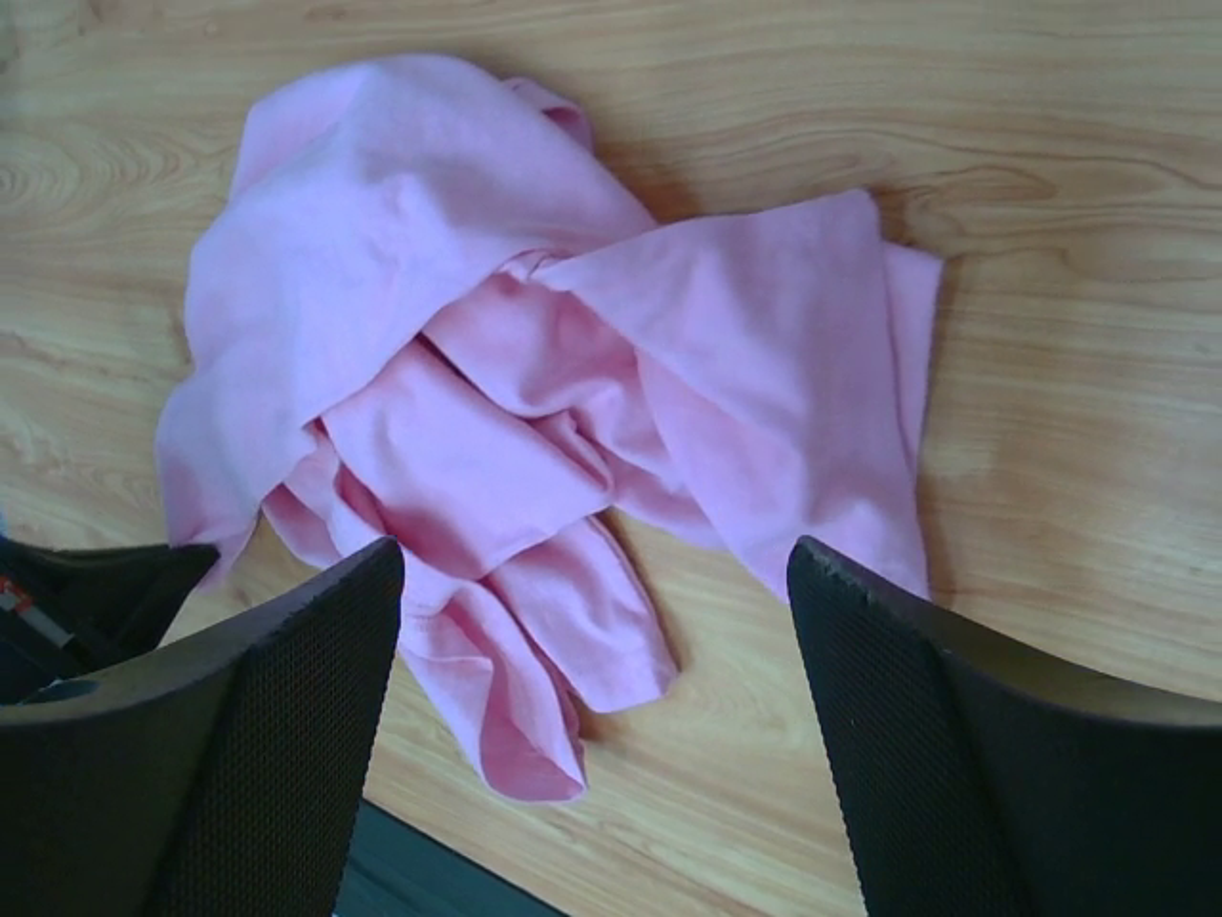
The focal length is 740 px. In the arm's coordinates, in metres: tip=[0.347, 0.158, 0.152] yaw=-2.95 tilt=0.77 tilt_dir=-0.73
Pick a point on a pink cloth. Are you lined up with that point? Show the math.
Pink cloth: pixel (461, 354)
Going straight down, the gripper lands at: (755, 449)
Offset right in the picture ≈ -0.111 m
Offset up in the picture ≈ 0.022 m
Picture right, in the arm's axes = (cos(yaw), sin(yaw)) = (cos(-2.95), sin(-2.95)) = (-0.982, -0.190)
Picture up, in the arm's axes = (-sin(yaw), cos(yaw)) = (0.190, -0.982)
Move = offset right * picture right + offset up * picture up = -0.111 * (-0.982, -0.190) + 0.022 * (0.190, -0.982) = (0.113, -0.001) m
New position = tip + move = (0.347, 0.158) + (0.113, -0.001) = (0.460, 0.157) m
Length of the move = sqrt(0.113^2 + (-0.001)^2) = 0.113 m
Lined up (within 0.02 m)? 0.113 >= 0.02, so no
